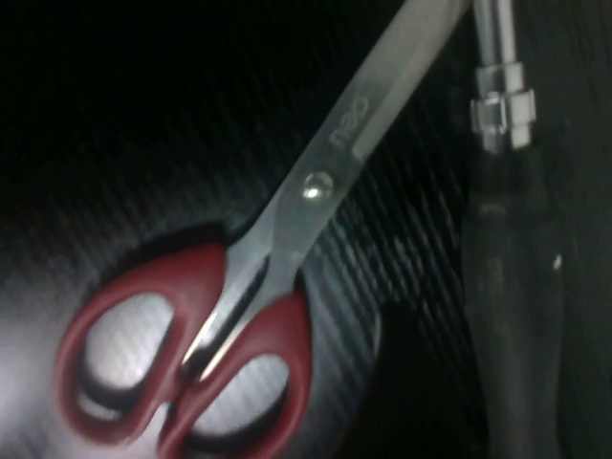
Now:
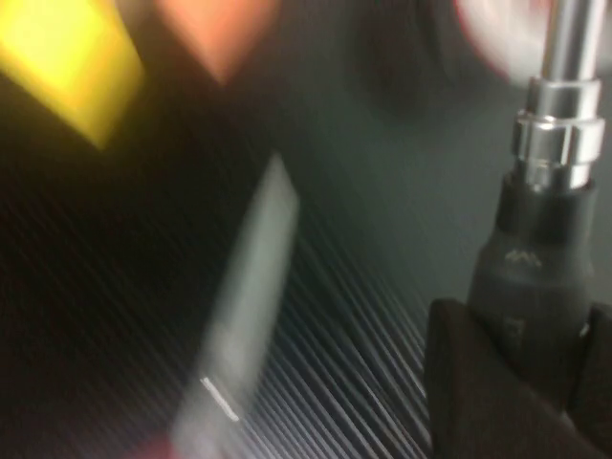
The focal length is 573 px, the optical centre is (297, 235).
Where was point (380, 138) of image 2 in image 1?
out of view
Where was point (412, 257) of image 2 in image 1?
out of view
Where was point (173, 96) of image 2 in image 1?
out of view
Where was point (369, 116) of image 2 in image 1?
out of view
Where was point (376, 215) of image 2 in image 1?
out of view
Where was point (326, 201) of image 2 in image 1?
out of view
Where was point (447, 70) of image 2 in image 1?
out of view
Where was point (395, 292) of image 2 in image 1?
out of view
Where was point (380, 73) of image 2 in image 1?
out of view
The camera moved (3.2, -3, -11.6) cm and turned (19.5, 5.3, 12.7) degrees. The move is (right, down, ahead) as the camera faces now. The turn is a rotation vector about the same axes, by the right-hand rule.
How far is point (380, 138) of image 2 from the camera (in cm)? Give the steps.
Same point in image 1: out of view, so can't triangulate
Depth ≈ 25.1 cm
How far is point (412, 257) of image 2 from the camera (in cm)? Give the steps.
Same point in image 1: out of view, so can't triangulate
Depth ≈ 26.0 cm
